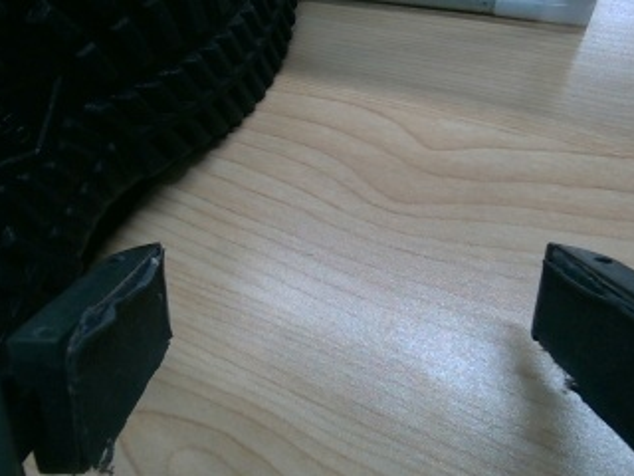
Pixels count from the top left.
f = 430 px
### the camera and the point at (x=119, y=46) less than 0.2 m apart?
Yes

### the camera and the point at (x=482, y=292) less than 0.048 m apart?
No

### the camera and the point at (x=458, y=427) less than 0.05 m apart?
No

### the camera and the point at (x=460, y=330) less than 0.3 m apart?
Yes

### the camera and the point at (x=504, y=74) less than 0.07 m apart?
No

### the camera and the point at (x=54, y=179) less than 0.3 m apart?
Yes

